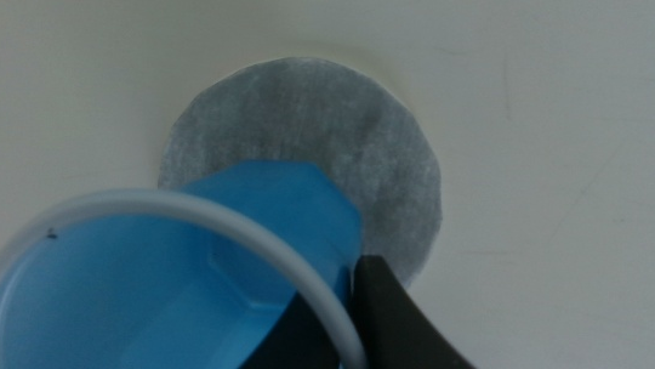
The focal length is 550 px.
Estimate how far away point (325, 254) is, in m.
0.165
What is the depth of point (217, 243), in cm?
17.8
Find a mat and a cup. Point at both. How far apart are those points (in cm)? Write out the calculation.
Mat: pixel (329, 131), depth ~ 17.3 cm
Cup: pixel (159, 289), depth ~ 16.7 cm
Difference in the image plane ~ 7.1 cm
Depth difference = 17.3 - 16.7 = 0.6 cm
Straight-line distance = sqrt(difference in the image plane**2 + depth difference**2) = sqrt(7.1**2 + 0.6**2) = 7.1 cm
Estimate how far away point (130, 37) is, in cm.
17.8
